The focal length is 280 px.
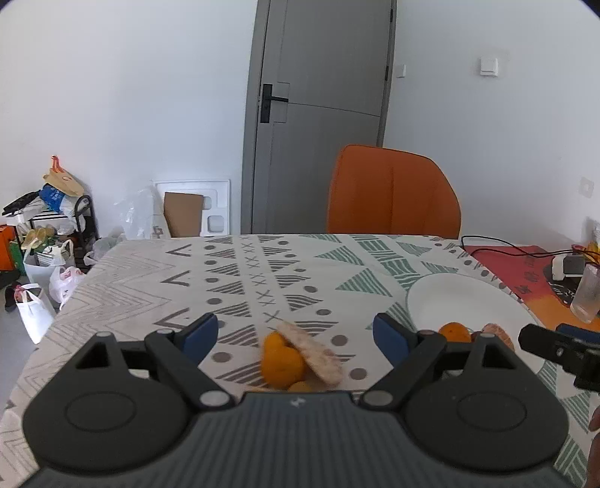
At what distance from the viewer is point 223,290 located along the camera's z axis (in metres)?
0.35

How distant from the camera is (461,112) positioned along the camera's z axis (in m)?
0.99

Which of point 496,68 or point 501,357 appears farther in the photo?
point 496,68

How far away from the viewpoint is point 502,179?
2.712 feet

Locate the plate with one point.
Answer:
(469, 304)

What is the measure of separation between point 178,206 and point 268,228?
1.914 ft

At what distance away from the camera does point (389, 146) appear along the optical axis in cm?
159.8

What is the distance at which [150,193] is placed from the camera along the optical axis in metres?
1.37

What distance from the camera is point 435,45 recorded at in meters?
1.03

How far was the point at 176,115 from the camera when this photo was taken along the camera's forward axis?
1341 millimetres

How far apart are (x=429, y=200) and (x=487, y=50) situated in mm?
779

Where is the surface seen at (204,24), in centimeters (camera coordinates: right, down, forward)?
(-52.1, -127.2, 112.1)

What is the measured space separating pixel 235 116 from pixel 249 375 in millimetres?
1514

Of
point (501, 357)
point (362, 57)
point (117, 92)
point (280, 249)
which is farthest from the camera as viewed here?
point (362, 57)

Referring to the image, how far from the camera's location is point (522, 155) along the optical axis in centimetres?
71.5

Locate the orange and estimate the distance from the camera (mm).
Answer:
(281,362), 221 mm

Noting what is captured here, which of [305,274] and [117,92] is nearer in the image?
[305,274]

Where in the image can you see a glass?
(587, 297)

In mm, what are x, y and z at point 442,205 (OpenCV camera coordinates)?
(463, -146, 798)

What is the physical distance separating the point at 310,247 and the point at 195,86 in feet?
4.47
